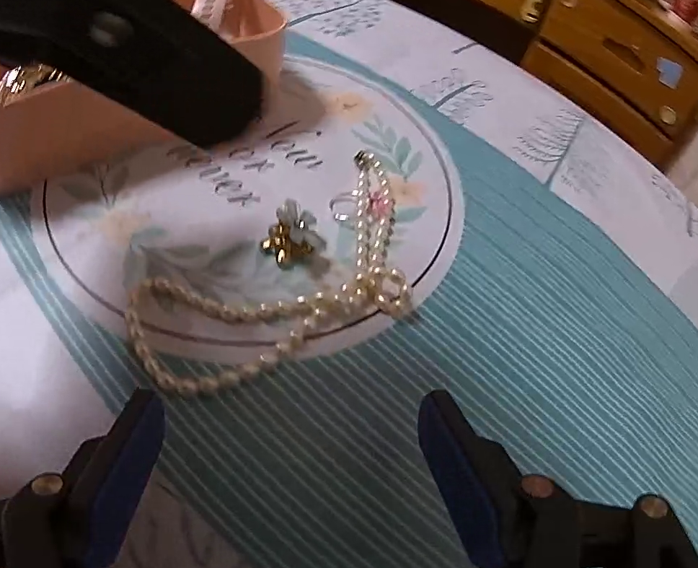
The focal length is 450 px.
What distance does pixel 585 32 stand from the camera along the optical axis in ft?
2.08

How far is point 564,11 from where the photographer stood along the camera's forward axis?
634mm

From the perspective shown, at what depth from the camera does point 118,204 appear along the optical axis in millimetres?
163

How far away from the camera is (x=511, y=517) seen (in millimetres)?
70

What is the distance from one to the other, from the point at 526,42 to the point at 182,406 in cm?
89.3

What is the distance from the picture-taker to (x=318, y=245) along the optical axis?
0.17 metres

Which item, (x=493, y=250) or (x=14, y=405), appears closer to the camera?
(x=14, y=405)

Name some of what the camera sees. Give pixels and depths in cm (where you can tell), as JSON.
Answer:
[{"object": "pink box", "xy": [59, 129], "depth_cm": 14.6}, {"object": "small ring", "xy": [342, 206]}, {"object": "blue flower clip", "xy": [293, 234], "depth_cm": 17.0}, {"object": "pearl necklace", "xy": [261, 317]}]

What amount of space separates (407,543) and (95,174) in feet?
0.63

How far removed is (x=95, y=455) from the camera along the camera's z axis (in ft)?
0.25

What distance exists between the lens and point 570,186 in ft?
0.78

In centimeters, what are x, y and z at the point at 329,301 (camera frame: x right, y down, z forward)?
(-0.7, 0.6, 15.4)

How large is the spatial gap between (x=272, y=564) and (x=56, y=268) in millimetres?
130

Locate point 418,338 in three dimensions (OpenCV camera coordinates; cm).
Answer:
(2.6, 2.0, 15.9)

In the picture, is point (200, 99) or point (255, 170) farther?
point (255, 170)

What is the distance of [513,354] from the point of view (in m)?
0.16

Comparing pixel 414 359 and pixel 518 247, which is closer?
pixel 414 359
